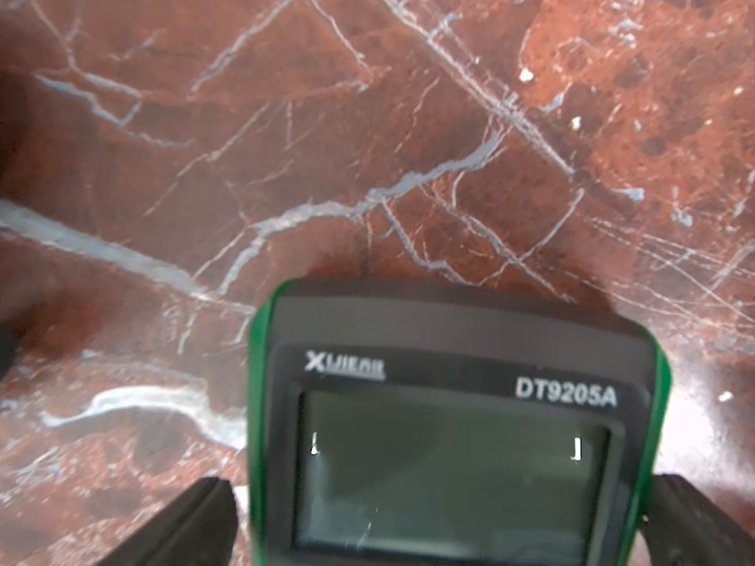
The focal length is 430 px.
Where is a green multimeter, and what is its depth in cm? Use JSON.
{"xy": [458, 338], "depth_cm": 8.4}
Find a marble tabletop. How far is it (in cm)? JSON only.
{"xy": [425, 107], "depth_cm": 10.0}
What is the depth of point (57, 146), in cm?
10.4
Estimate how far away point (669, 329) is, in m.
0.108
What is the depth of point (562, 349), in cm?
8.4
